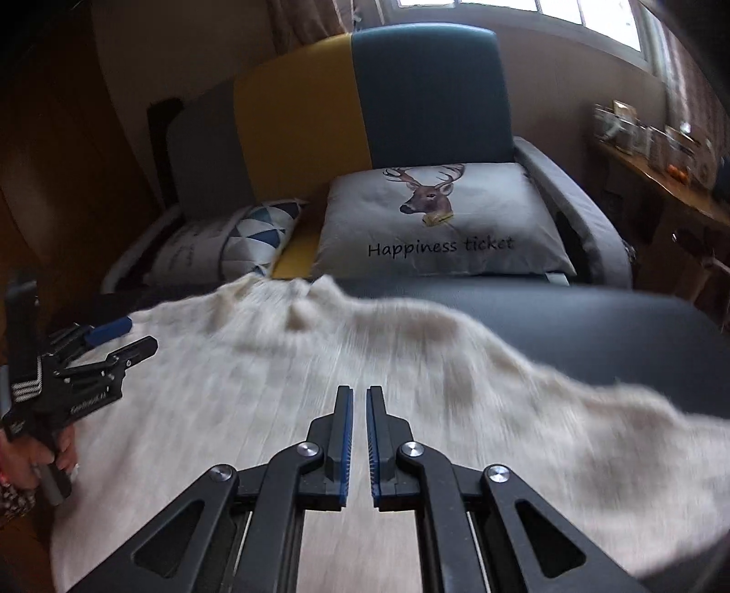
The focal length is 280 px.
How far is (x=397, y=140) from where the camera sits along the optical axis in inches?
22.98

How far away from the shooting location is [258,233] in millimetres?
635

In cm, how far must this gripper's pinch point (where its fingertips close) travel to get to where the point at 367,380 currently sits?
8.3

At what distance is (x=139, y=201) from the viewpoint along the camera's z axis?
107.4 centimetres

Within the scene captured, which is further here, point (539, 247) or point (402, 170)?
point (402, 170)

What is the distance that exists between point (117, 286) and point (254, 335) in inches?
30.07

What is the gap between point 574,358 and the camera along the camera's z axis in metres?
0.19

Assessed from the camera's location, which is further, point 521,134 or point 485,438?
point 521,134

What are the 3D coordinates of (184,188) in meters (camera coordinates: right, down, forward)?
(-0.626, -0.466, 0.783)

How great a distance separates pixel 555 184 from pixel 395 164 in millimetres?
390

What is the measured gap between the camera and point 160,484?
16.1 centimetres

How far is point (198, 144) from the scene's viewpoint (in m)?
0.67

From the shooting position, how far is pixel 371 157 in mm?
628

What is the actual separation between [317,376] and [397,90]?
0.66 meters

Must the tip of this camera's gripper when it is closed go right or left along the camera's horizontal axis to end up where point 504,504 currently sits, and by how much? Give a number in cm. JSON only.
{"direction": "right", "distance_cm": 3.5}

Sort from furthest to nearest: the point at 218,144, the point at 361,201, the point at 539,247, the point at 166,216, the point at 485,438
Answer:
the point at 166,216
the point at 218,144
the point at 361,201
the point at 539,247
the point at 485,438

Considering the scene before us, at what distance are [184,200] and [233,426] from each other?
966mm

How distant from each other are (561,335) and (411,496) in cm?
21.9

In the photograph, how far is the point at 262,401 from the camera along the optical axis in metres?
0.21

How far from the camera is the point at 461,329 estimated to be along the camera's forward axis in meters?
0.21

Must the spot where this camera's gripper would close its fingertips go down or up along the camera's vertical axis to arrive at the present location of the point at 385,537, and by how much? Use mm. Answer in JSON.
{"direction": "down", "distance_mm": 89}

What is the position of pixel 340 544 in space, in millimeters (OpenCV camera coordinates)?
(-11, 133, 126)

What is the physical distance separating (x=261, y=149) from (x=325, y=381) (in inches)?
28.83

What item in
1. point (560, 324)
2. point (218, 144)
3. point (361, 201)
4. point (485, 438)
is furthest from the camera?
point (218, 144)

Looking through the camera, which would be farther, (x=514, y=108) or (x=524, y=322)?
(x=514, y=108)

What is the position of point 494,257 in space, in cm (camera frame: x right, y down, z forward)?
(24.7, -11.1, 46.3)

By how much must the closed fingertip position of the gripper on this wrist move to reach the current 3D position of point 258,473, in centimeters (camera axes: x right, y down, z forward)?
(-3.1, 0.8, -6.0)
